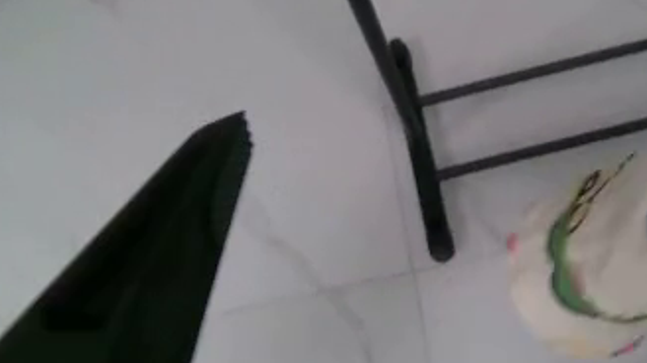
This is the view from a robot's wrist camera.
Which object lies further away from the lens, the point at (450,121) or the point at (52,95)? The point at (52,95).
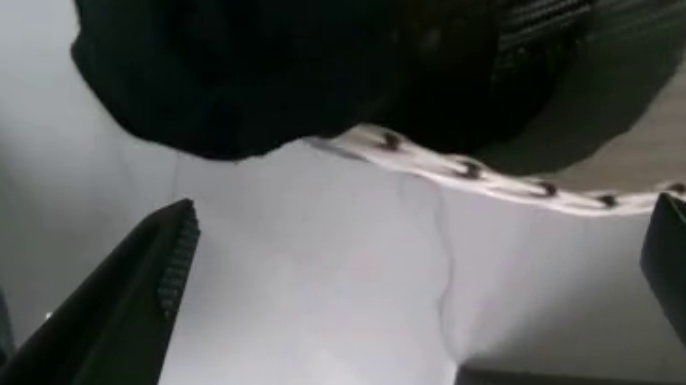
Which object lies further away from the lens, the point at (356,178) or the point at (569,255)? The point at (569,255).
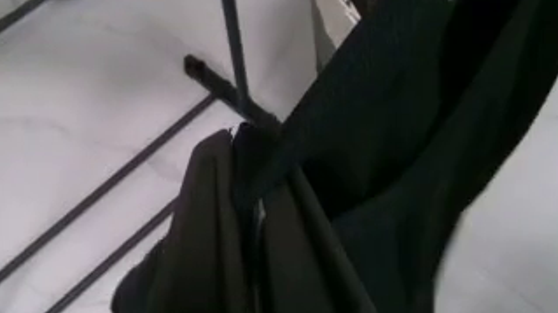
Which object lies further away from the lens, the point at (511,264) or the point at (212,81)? The point at (212,81).
